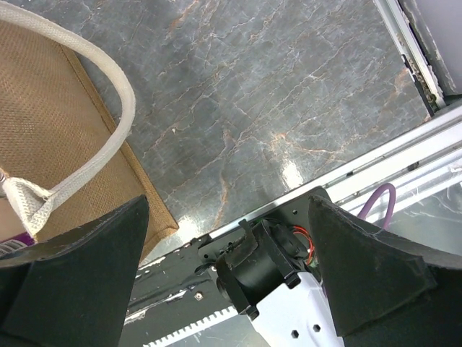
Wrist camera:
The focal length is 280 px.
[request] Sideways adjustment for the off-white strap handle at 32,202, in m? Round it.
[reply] 0.12 m left
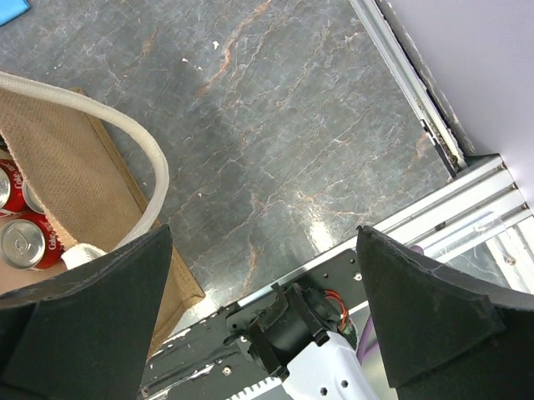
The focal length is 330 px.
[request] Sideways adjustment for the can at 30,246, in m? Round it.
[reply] 0.25 m left
